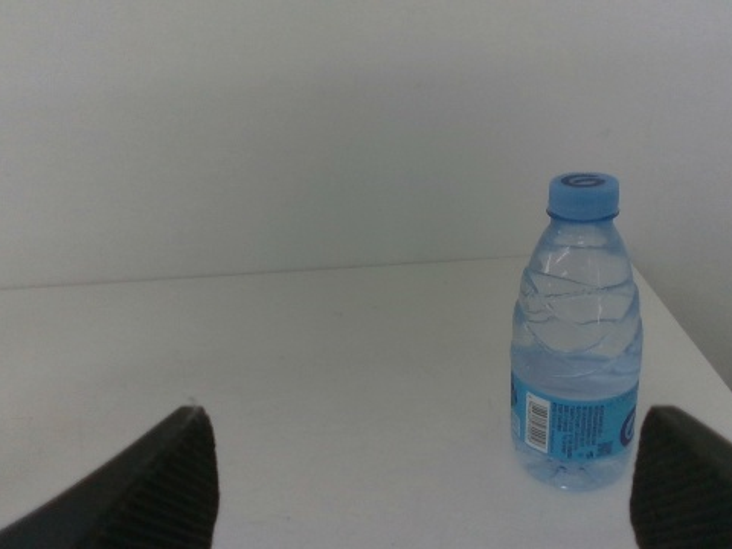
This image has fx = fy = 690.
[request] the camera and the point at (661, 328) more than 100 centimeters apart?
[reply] No.
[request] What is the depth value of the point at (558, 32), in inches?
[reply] Approx. 22.3 inches.
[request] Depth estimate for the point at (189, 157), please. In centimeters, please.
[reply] Approx. 61.5 centimeters.
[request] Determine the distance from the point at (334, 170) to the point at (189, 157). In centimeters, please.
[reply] Approx. 12.8 centimeters.
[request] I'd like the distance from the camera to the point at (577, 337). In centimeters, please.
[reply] Approx. 33.3 centimeters.
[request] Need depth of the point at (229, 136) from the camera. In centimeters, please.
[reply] Approx. 60.7 centimeters.
